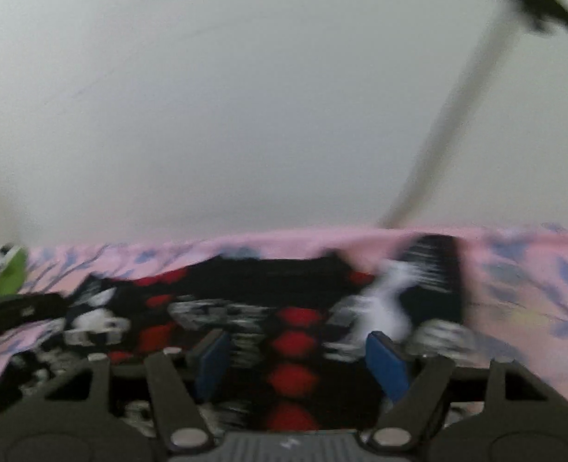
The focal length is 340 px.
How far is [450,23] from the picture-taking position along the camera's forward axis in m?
0.223

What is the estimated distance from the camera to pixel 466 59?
0.233 meters

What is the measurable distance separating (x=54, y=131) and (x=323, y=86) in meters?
0.342

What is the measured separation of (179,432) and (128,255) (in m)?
0.398

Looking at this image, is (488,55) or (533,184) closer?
(488,55)

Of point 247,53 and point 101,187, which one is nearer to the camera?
point 247,53

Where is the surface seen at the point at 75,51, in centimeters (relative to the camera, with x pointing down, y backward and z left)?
(-21.0, -30.4, 23.8)

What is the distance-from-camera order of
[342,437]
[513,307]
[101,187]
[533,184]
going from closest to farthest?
[342,437]
[513,307]
[533,184]
[101,187]

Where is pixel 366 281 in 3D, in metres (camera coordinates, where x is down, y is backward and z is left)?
(0.040, -0.271, -0.067)

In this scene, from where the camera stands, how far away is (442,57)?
23.9 centimetres

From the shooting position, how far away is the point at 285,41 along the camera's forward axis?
10.44 inches

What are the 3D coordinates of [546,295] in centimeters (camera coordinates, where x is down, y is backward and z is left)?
(5.0, -22.5, -22.0)

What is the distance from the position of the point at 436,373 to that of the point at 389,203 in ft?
0.831

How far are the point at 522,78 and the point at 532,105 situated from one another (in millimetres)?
26

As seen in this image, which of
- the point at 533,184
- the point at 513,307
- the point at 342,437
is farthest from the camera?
the point at 533,184

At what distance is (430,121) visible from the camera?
10.58 inches

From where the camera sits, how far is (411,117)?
10.69 inches

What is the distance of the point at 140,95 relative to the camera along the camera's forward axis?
31.8 cm

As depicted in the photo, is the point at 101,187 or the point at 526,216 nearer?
the point at 526,216

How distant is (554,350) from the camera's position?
174mm

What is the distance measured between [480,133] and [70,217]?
20.10 inches

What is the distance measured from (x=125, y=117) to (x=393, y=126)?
27.4 centimetres

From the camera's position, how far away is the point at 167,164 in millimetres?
353
